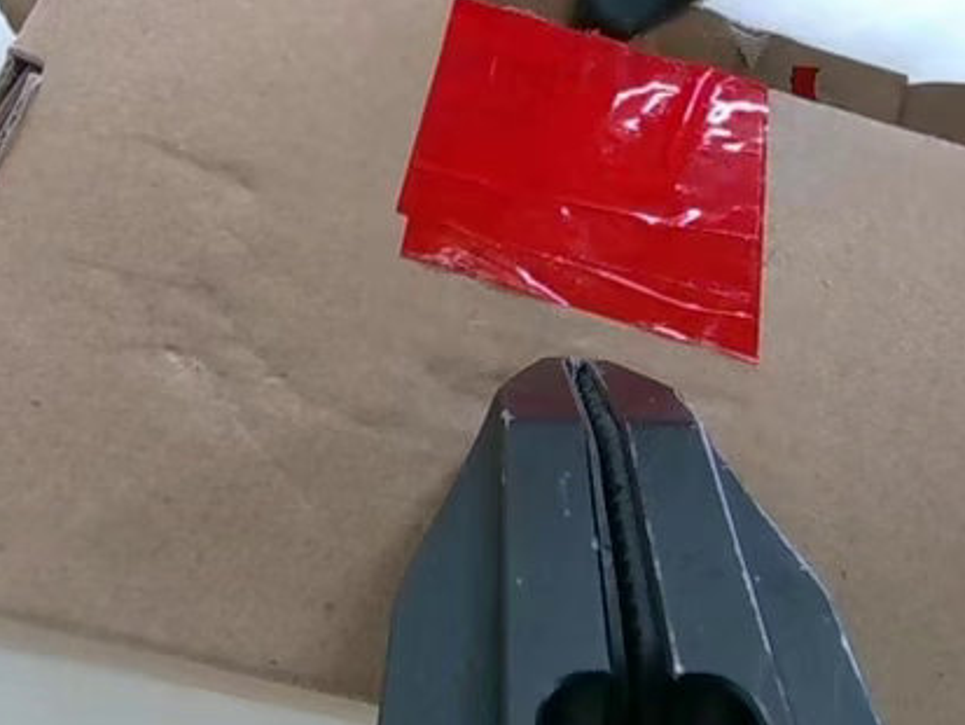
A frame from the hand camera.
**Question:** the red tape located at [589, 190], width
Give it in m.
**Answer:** ~0.046 meters

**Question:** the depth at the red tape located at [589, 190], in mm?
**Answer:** ~117 millimeters

